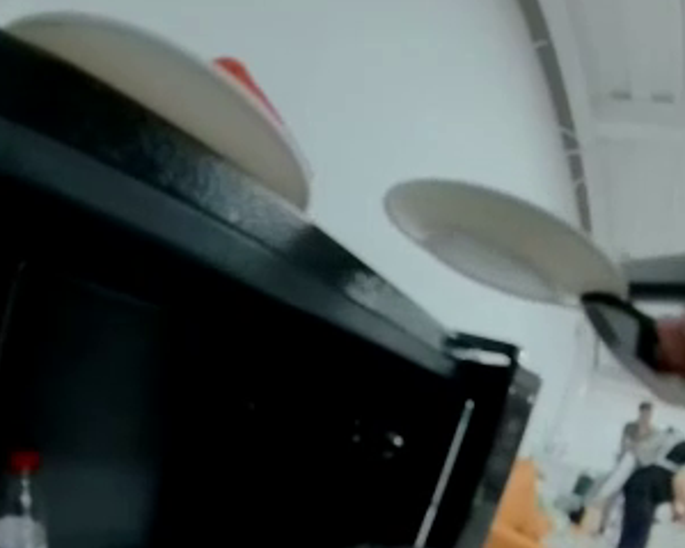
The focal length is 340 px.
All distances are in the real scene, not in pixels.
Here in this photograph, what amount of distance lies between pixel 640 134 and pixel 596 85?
360mm

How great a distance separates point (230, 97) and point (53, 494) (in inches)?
17.79

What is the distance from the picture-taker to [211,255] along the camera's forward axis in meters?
0.113

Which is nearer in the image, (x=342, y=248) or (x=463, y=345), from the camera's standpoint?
(x=342, y=248)

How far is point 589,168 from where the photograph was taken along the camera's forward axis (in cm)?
204.7

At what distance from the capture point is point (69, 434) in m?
0.306

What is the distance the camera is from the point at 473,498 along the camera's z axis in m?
0.230

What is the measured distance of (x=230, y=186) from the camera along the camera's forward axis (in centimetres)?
11.8

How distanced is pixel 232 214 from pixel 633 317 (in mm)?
194

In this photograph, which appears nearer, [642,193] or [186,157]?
[186,157]

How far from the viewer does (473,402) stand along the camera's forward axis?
0.893 feet

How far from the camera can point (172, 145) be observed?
103mm

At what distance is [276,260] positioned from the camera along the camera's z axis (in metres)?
0.132

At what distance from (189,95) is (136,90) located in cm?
1.5

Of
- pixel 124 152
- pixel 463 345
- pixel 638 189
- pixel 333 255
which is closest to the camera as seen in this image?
pixel 124 152

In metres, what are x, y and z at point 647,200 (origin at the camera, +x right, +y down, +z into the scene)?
(2.062, -0.648, 1.975)

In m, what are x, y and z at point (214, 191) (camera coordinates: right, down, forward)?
(-0.041, -0.028, 0.114)

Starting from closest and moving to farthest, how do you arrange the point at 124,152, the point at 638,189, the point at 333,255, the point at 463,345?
the point at 124,152, the point at 333,255, the point at 463,345, the point at 638,189

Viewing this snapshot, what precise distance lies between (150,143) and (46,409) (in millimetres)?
366

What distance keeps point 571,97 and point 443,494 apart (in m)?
2.241

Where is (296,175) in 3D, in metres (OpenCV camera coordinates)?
(-0.017, -0.037, 0.132)

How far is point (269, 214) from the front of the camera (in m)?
0.130
